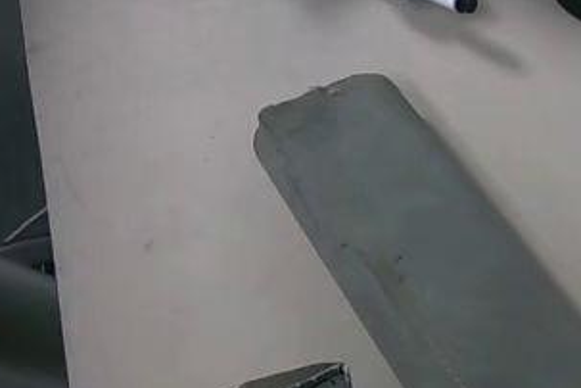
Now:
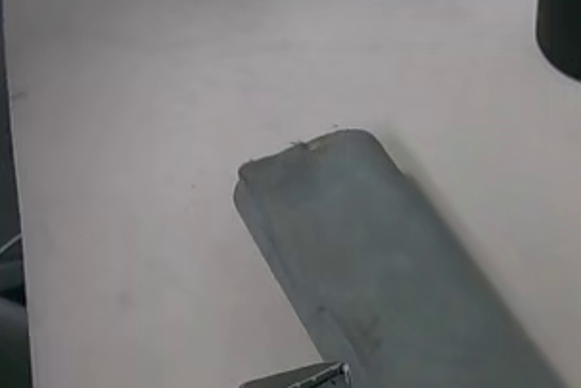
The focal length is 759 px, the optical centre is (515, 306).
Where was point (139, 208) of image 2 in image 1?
[159, 158]
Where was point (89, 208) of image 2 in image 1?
[110, 159]
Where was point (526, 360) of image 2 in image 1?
[549, 293]
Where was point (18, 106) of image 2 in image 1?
[35, 62]
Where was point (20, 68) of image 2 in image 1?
[35, 24]
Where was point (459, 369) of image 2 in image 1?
[483, 303]
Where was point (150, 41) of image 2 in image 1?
out of view
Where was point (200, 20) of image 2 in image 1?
out of view
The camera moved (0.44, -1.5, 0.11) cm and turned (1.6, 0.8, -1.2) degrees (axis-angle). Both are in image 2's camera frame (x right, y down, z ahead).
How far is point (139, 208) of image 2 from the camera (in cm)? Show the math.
In image 1: (159, 158)
Lens distortion: too large to triangulate
Depth ≈ 29.9 cm
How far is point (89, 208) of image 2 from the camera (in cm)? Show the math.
In image 1: (110, 159)
Lens distortion: too large to triangulate
Depth ≈ 29.8 cm
